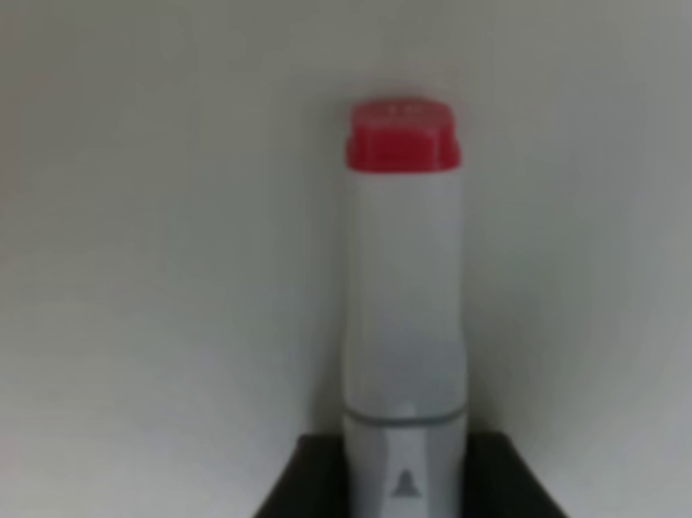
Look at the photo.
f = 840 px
### What's the distance between point (147,183) and point (35,348) in inches?
1.3

### How far is point (59,99) from where the picture was taken in inches?
4.5

### Give me the depth of point (613,388). (in inches)
5.0

### How far is point (613,388) from point (382,395) in inches?
1.6

### does point (246,226) sit further than 2 inches away from the lens
yes

